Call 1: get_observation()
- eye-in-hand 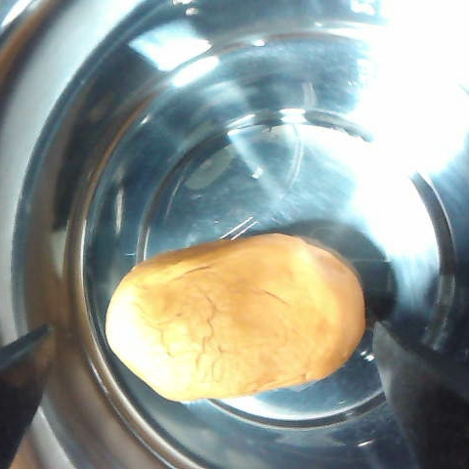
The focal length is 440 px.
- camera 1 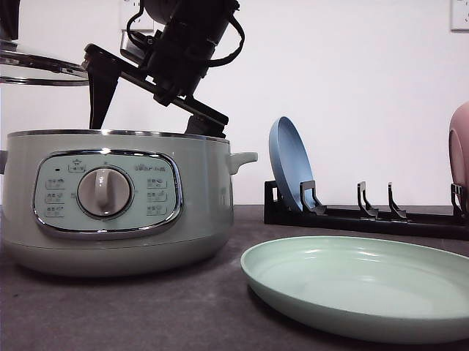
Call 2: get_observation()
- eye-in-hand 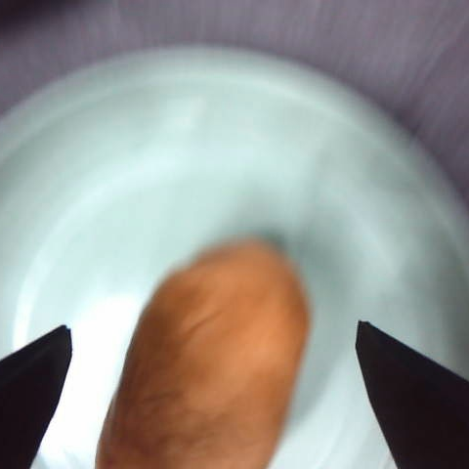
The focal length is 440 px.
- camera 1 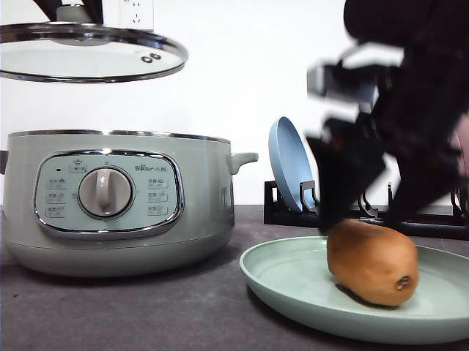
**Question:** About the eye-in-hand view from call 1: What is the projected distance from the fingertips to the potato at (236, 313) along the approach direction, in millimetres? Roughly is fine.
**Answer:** 8 millimetres.

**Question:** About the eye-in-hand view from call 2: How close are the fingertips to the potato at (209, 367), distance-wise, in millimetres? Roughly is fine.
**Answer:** 20 millimetres.

